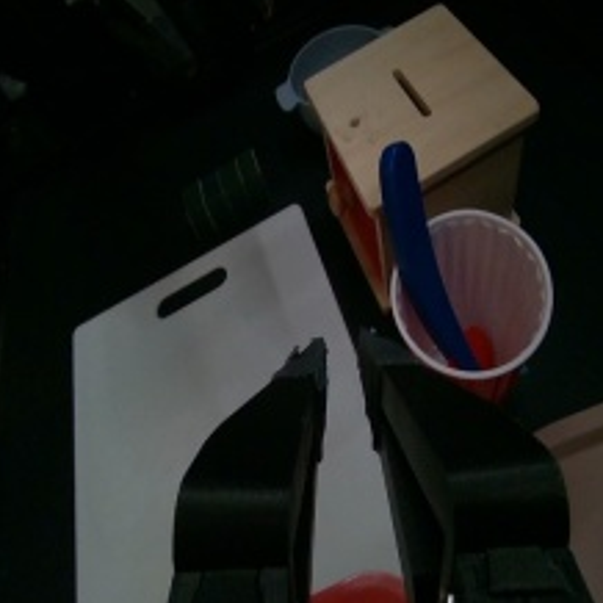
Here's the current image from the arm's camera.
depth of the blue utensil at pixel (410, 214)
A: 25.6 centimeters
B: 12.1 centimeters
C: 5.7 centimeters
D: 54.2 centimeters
A: 25.6 centimeters

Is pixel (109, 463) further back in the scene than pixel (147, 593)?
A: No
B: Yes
B: Yes

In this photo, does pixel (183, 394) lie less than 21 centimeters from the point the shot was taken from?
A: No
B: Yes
A: No

